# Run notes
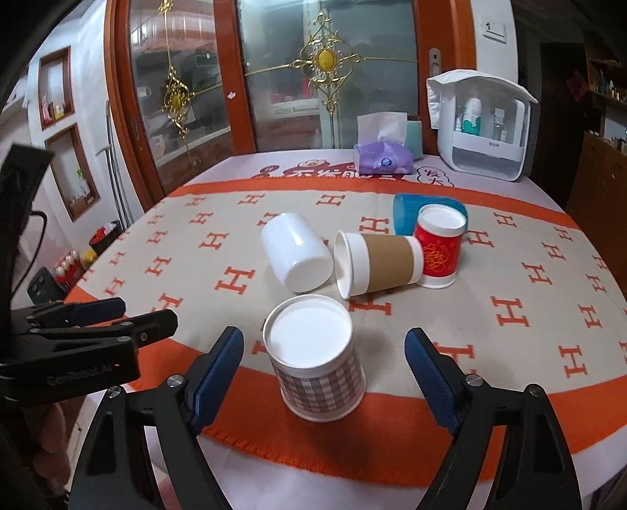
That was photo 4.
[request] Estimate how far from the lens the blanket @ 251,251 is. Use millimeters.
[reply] 343 millimetres.
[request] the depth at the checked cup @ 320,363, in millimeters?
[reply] 121 millimetres.
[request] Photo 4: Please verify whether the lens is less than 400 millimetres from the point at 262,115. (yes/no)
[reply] No.
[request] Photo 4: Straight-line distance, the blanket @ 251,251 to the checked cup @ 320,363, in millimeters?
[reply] 257 millimetres.
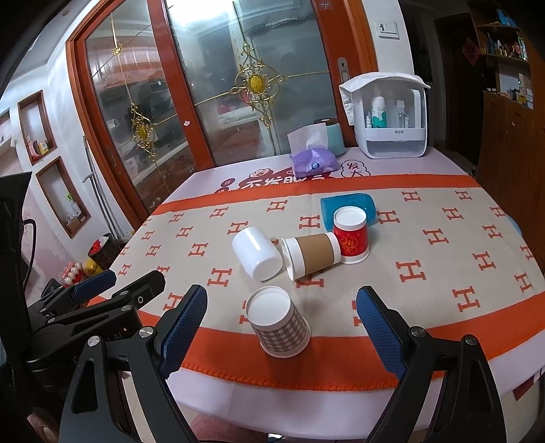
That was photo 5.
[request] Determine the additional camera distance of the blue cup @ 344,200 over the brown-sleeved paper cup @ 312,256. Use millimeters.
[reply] 73 millimetres.
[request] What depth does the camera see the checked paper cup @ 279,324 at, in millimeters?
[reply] 207 millimetres.
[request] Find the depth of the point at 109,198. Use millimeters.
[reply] 1122 millimetres.
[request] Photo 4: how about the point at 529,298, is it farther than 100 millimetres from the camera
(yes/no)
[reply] Yes.
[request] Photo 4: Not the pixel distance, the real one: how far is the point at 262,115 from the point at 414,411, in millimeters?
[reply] 956 millimetres.
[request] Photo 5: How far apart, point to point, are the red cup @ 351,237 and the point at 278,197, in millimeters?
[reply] 297 millimetres.
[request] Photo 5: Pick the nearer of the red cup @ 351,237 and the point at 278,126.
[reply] The red cup @ 351,237.
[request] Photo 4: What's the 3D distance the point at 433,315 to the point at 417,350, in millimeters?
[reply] 151 millimetres.
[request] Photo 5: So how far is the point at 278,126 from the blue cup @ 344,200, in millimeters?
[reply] 605 millimetres.
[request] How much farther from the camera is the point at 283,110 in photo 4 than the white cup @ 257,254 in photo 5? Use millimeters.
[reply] 386 millimetres.
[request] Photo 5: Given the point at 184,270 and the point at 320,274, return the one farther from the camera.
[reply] The point at 184,270.
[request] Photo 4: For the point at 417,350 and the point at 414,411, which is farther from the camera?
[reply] The point at 414,411.
